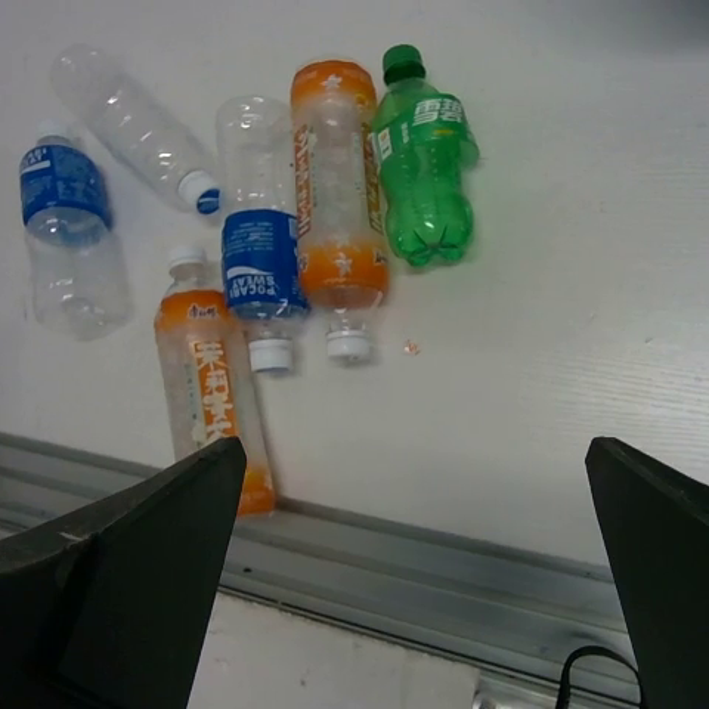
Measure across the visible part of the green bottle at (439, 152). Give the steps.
Real size: about 7.1 cm
Opposite edges: (379, 161), (478, 147)
Size in pixels = sqrt((478 - 379)^2 + (161 - 147)^2) = 100 px
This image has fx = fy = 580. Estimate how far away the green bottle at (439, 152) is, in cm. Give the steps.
Distance = focal length * real size / size in pixels = 580 * 7.1 / 100 = 41.2 cm
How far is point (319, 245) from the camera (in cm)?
39.0
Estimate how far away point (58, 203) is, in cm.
48.9
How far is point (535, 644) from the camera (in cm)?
37.1
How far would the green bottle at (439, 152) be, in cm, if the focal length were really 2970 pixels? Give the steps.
Distance = focal length * real size / size in pixels = 2970 * 7.1 / 100 = 210.9 cm
